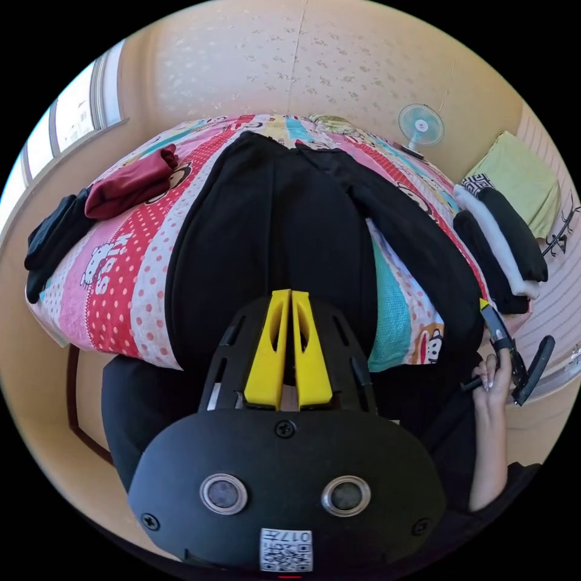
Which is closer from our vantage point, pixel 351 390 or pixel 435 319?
pixel 351 390

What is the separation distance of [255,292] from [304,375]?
12.1 centimetres

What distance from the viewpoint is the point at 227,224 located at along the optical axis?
0.205 m

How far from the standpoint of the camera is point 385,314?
0.623 ft

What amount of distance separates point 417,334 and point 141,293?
356 millimetres

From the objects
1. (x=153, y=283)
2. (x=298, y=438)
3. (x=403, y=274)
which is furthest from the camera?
(x=403, y=274)

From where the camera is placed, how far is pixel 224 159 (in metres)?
0.275

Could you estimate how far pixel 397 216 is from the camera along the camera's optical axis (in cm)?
23.7

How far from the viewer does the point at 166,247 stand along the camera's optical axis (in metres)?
0.186

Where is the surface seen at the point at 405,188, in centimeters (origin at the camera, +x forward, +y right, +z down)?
(43.5, 37.7, -36.3)

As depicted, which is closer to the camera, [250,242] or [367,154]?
[250,242]

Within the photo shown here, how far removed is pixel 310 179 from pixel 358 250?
18.0 centimetres

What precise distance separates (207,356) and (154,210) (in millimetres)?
298

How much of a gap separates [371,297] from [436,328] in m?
0.129

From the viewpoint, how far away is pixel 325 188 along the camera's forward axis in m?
0.259

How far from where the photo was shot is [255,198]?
231 mm

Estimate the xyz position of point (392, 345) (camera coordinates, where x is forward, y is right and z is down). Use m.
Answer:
(0.182, 0.119, 0.060)

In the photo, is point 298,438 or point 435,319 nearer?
point 298,438

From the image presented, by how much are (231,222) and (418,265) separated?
27.9cm

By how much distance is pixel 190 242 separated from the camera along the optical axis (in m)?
0.185

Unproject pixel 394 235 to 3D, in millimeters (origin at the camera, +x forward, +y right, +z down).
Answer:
(237, 161, -97)

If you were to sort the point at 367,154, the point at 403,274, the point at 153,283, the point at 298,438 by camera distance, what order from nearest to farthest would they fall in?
the point at 298,438
the point at 153,283
the point at 403,274
the point at 367,154

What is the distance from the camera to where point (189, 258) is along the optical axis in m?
0.176
